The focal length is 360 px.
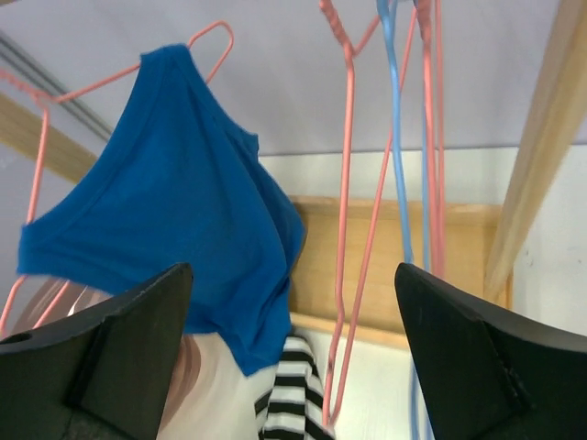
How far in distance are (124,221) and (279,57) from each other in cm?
36.5

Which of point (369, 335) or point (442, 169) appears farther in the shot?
point (442, 169)

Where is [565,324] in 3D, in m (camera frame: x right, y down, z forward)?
(0.375, 0.140, 0.497)

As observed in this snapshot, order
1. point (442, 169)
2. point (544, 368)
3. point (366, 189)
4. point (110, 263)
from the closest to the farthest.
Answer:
1. point (544, 368)
2. point (110, 263)
3. point (442, 169)
4. point (366, 189)

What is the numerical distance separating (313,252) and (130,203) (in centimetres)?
37.8

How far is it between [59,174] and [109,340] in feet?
1.527

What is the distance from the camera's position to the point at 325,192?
747 mm

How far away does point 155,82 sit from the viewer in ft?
1.189

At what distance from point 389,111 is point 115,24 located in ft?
1.585

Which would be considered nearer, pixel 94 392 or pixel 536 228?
pixel 94 392

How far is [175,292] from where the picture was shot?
0.128 m

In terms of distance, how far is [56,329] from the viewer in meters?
0.081

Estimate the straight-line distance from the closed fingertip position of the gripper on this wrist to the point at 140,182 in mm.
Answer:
287

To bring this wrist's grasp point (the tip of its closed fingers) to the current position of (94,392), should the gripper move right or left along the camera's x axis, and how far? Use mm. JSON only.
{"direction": "left", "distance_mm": 42}

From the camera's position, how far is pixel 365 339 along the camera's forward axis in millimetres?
576

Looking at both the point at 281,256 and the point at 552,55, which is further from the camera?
the point at 281,256

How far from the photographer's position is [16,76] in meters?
0.704

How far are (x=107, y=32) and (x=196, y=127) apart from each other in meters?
0.351

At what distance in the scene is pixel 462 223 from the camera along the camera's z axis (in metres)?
0.597

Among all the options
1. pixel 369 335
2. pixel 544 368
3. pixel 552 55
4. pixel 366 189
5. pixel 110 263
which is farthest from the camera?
pixel 366 189

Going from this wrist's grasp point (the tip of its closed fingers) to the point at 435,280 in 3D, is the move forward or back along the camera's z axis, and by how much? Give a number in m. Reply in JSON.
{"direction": "back", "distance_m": 0.030}

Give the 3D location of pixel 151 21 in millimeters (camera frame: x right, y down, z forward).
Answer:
(-231, -321, 564)

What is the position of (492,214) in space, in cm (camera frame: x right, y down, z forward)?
(30.5, -1.4, 55.6)

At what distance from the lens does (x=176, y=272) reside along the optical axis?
131mm

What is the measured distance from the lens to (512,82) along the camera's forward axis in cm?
52.5

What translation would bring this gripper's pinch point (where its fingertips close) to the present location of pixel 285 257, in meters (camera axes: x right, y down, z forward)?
(-0.018, 0.039, 0.482)

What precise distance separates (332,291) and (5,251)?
0.653 meters
